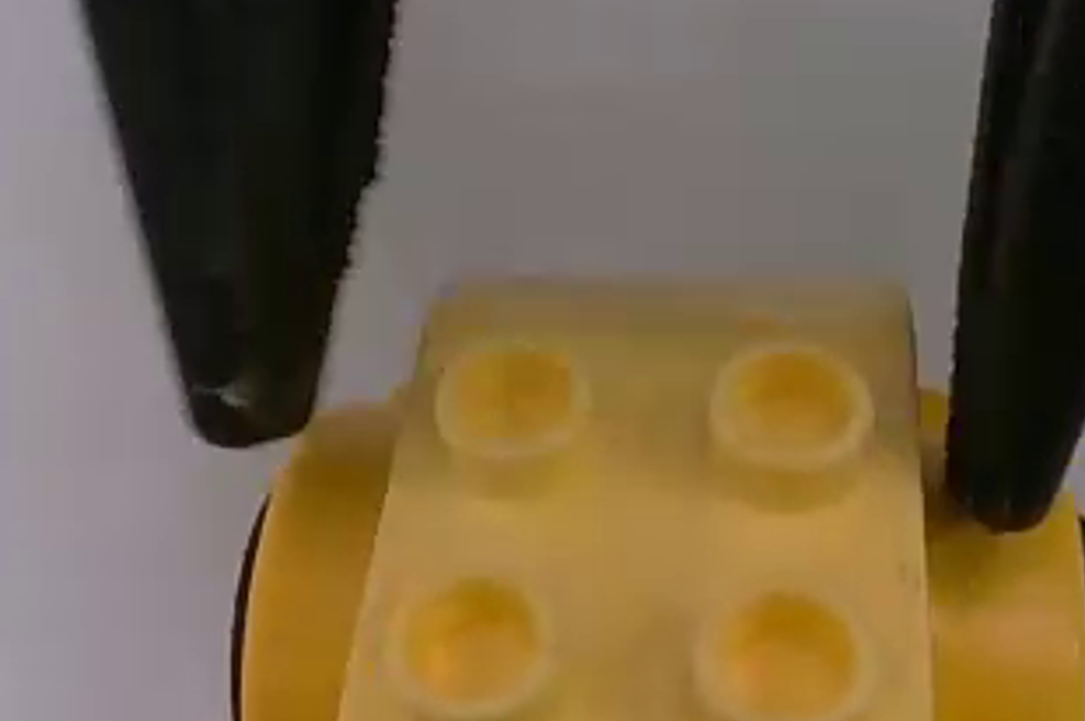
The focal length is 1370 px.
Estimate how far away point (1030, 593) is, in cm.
8.6
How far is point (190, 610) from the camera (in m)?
0.128
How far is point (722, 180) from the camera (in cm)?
15.8
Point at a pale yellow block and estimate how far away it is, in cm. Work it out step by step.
Position in the image: (624, 516)
Opposite edges: (358, 614), (925, 614)
Apparent span = 925 - 358 = 567 px
True span ≈ 3.2 cm
Distance = focal length × true span / apparent span = 1370 × 3.2 / 567 = 7.7 cm
